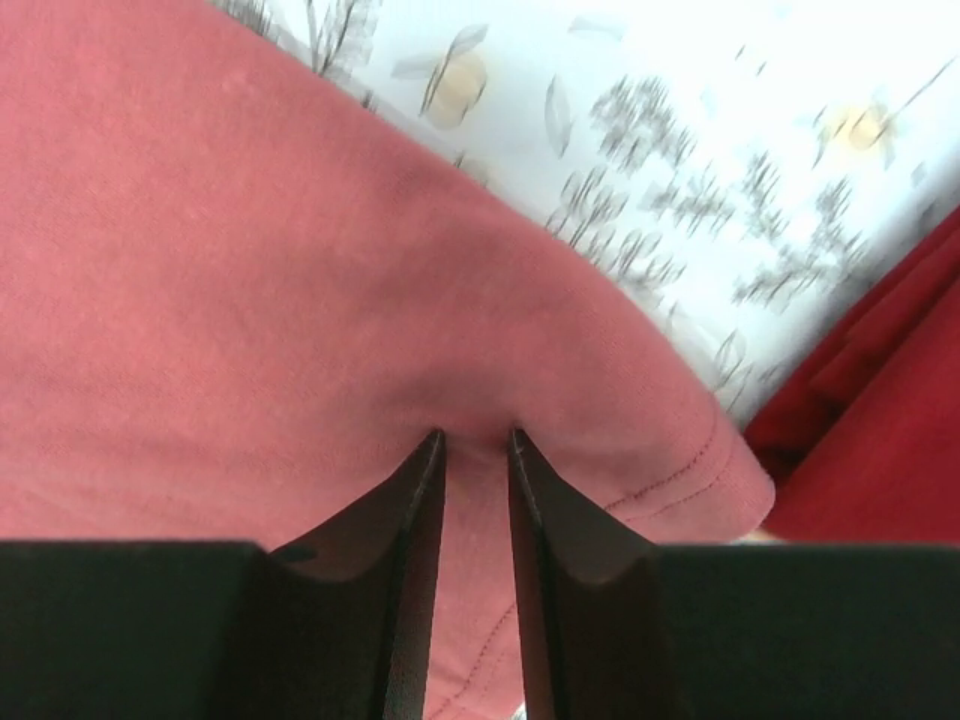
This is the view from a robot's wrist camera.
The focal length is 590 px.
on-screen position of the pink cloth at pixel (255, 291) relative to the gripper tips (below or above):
Above
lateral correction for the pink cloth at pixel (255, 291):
Left
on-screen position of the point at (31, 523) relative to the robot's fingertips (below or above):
Below
